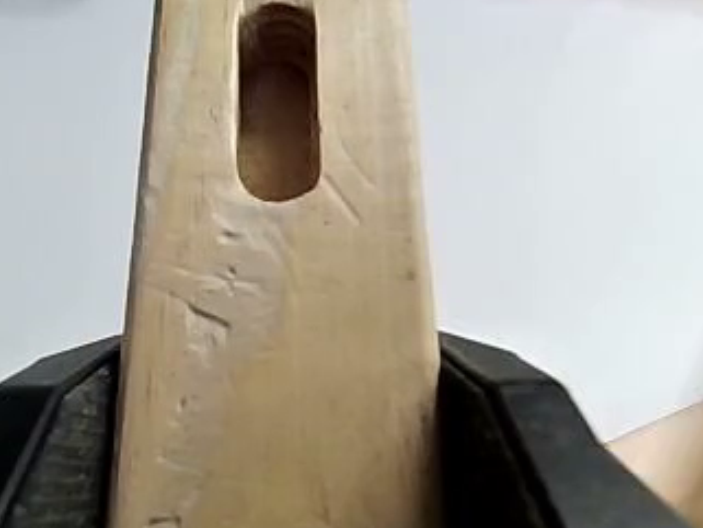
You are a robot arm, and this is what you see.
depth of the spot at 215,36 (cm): 9.7
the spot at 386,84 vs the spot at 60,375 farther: spot at 386,84
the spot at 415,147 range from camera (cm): 9.4
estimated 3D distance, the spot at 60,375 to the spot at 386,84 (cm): 5.9
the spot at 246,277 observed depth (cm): 8.3
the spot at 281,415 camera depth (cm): 7.6
